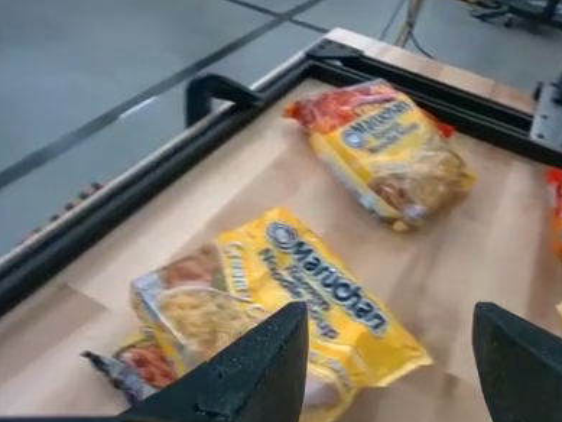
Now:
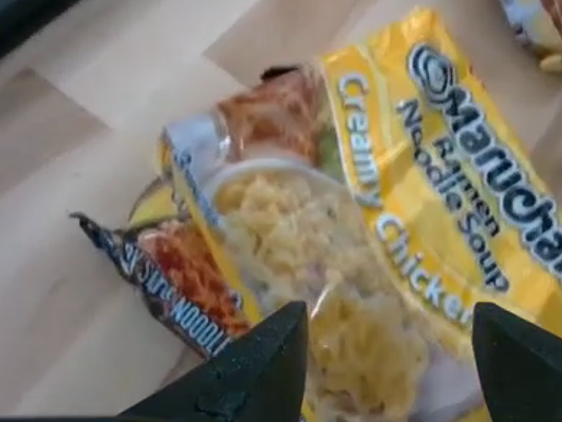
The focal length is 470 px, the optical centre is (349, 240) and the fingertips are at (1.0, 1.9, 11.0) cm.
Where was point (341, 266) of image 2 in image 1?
[226, 331]
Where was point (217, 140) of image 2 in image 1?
[159, 281]
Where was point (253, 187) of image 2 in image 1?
[177, 298]
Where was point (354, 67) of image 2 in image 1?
[234, 238]
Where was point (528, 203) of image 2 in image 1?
[347, 290]
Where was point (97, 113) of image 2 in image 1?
[102, 301]
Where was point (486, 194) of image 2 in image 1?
[320, 290]
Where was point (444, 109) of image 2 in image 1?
[291, 251]
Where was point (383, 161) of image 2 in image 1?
[252, 279]
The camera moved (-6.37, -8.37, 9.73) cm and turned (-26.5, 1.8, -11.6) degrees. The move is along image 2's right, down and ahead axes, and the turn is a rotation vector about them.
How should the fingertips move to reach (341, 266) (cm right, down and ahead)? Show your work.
In image 1: (226, 331)
Lens distortion: small
Without the rotation = (226, 331) rotated by (26.5, -1.8, 11.6) degrees = (212, 81)
Disparity in y = 81 - 266 = -185 px
Pixels from centre = 81 - 240 = -159 px
Depth = (focal length · move down - pixels from centre · move ahead) / disparity = (470 · (-8.37) - (-159) · 9.73) / (-185) = (-3933.9 - (-1547.07)) / (-185) = -2386.83 / (-185) = 12.9 cm
Right of the camera = (x - centre x) · depth / focal length = (341 - 349) · 12.9 / 470 = -0.2 cm
Down from the camera = (y - centre y) · depth / focal length = (266 - 240) · 12.9 / 470 = 0.7 cm
From the fingertips = (right, down, depth) - fingertips = (-0.2, 0.7, 12.9) - (1.0, 1.9, 11.0) = (-1.2, -1.2, 1.9) cm
Would the fingertips close on that exact spot? no
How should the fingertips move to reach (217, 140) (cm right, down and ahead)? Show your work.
In image 1: (159, 281)
Lens distortion: small
Without the rotation = (159, 281) rotated by (26.5, -1.8, 11.6) degrees = (142, 8)
Disparity in y = 8 - 140 = -132 px
Pixels from centre = 8 - 240 = -232 px
Depth = (focal length · move down - pixels from centre · move ahead) / disparity = (470 · (-8.37) - (-232) · 9.73) / (-132) = (-3933.9 - (-2257.36)) / (-132) = -1676.54 / (-132) = 12.7 cm
Right of the camera = (x - centre x) · depth / focal length = (217 - 349) · 12.7 / 470 = -3.6 cm
Down from the camera = (y - centre y) · depth / focal length = (140 - 240) · 12.7 / 470 = -2.7 cm
From the fingertips = (right, down, depth) - fingertips = (-3.6, -2.7, 12.7) - (1.0, 1.9, 11.0) = (-4.6, -4.6, 1.7) cm
Would the fingertips close on that exact spot? no
